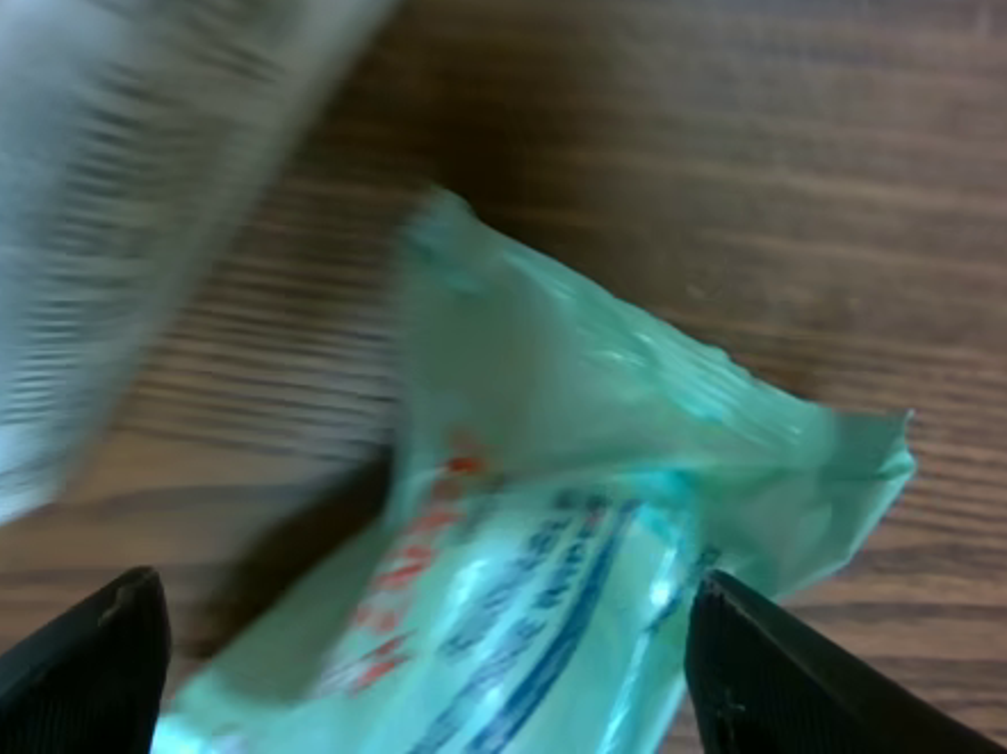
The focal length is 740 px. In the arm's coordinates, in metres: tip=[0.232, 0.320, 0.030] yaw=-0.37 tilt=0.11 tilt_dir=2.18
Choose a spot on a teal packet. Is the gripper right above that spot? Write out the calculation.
Teal packet: pixel (609, 470)
Where the gripper would land: (434, 534)
Gap right in the picture: about 0.026 m
Gap up in the picture: about 0.009 m
Picture right, in the arm's axes = (cos(yaw), sin(yaw)) = (cos(-0.37), sin(-0.37)) = (0.932, -0.362)
Picture up, in the arm's axes = (-sin(yaw), cos(yaw)) = (0.362, 0.932)
Move = gap right * picture right + gap up * picture up = 0.026 * (0.932, -0.362) + 0.009 * (0.362, 0.932) = (0.027, -0.001) m
Goal = tip + move = (0.232, 0.320) + (0.027, -0.001) = (0.259, 0.319) m
Length of the move = sqrt(0.027^2 + (-0.001)^2) = 0.027 m
Lined up (within 0.02 m)? 0.027 >= 0.02, so no
